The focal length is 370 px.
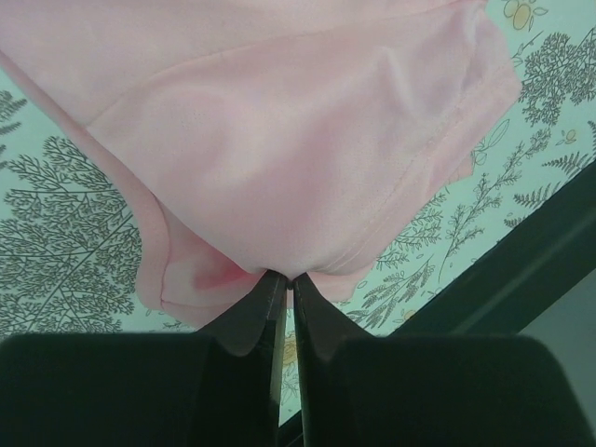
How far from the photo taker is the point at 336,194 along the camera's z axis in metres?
0.162

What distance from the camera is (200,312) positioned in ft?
0.671

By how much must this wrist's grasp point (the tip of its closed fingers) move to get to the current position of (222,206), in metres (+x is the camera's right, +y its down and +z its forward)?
(-0.027, -0.027, 0.005)

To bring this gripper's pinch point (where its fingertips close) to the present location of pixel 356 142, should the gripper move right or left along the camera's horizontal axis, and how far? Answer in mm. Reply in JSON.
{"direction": "right", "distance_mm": 32}

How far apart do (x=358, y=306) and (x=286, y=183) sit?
139 mm

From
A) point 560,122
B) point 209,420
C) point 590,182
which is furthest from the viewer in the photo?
point 590,182

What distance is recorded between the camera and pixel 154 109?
0.148 meters

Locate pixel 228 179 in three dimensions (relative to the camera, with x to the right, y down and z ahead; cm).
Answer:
(-2.6, -2.0, 15.3)

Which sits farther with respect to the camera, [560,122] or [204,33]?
[560,122]

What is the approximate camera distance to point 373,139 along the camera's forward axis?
173 mm

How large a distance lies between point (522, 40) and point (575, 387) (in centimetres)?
24.6

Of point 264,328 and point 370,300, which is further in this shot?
point 370,300

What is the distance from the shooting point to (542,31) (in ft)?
0.699

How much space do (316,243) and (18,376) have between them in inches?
5.07

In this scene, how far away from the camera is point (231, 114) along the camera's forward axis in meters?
0.151

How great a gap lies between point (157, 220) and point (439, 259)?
0.651 ft

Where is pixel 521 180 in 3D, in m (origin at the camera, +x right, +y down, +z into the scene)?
(0.167, -0.034, 0.261)

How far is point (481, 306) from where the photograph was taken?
0.313m

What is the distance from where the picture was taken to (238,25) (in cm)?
15.2

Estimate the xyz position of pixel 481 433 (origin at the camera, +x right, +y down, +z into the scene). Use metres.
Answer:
(0.015, 0.016, 0.029)

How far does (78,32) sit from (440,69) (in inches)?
6.36

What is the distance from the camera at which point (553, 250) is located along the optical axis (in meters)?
0.311

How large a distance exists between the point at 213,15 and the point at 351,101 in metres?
0.068

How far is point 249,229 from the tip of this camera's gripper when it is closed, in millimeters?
24

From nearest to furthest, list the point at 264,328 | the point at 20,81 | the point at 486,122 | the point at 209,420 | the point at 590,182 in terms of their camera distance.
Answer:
the point at 209,420, the point at 264,328, the point at 20,81, the point at 486,122, the point at 590,182

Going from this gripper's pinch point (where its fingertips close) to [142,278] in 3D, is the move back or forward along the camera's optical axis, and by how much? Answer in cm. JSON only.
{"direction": "forward", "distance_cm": 4.9}
